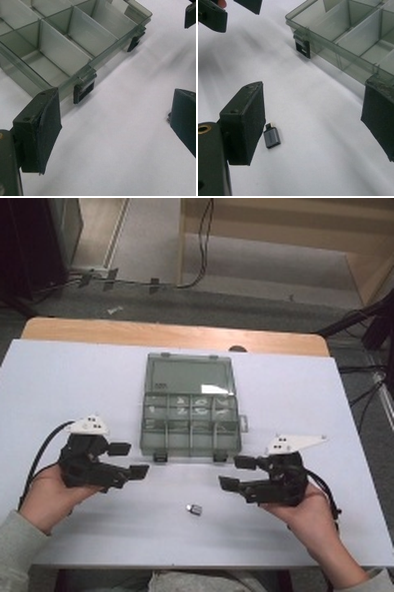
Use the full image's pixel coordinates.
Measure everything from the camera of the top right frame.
Teleop here, how wide is the adapter at (271, 135) so I can set the jaws?
Answer: approx. 15 mm
Estimate the camera's range to the adapter at (271, 135).
Answer: approx. 178 mm
